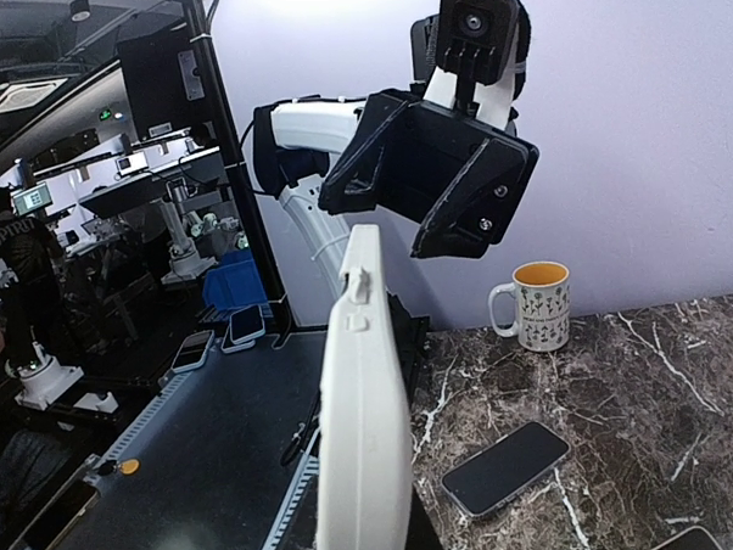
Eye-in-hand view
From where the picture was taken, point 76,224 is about 117 inches away.
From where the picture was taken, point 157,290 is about 142 inches away.
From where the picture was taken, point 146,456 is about 22 inches away.
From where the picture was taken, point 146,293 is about 139 inches away.
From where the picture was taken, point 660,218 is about 24 inches away.
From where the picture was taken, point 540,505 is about 14 inches away.
